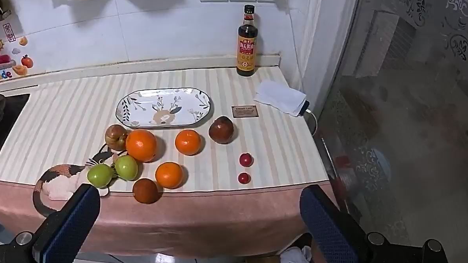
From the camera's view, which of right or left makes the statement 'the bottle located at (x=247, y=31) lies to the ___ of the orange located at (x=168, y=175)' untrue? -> left
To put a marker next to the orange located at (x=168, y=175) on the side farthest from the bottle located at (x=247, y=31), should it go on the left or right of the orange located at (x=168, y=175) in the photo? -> left
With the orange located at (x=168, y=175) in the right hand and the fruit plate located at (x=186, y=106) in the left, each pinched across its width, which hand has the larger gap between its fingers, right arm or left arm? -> left arm
